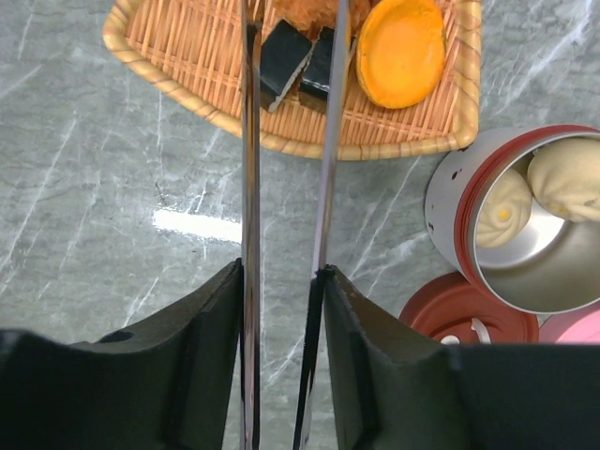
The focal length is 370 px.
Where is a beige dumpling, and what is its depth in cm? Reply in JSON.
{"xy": [504, 215], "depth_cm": 23.5}
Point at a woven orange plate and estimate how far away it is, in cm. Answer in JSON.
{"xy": [182, 44], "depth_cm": 22.7}
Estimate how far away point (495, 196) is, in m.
0.233
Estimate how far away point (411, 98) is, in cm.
22.4
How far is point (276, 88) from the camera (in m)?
0.208
